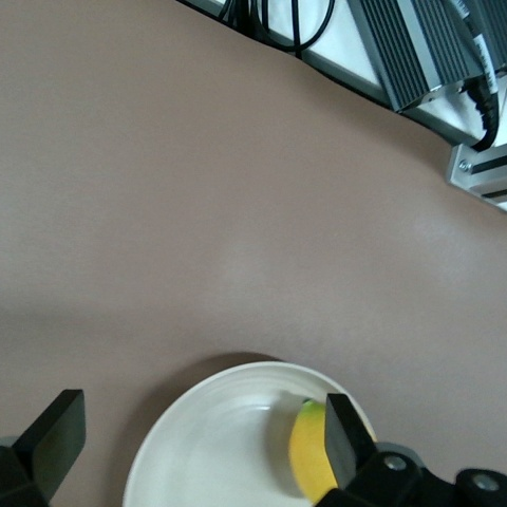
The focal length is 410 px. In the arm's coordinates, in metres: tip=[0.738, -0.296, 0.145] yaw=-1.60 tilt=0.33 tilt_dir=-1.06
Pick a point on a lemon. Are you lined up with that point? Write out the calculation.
Lemon: pixel (312, 466)
Where the gripper would land: (162, 357)
Error right in the image: about 0.096 m
Error up in the image: about -0.074 m
Image right, in the arm's axes = (cos(yaw), sin(yaw)) = (cos(-1.60), sin(-1.60)) = (-0.029, -1.000)
Image up, in the arm's axes = (-sin(yaw), cos(yaw)) = (1.000, -0.029)
Move = error right * image right + error up * image up = 0.096 * (-0.029, -1.000) + (-0.074) * (1.000, -0.029) = (-0.077, -0.094) m
Goal = tip + move = (0.738, -0.296) + (-0.077, -0.094) = (0.661, -0.390) m
Length of the move = sqrt((-0.077)^2 + (-0.094)^2) = 0.122 m
Lined up (within 0.02 m)? 0.122 >= 0.02, so no
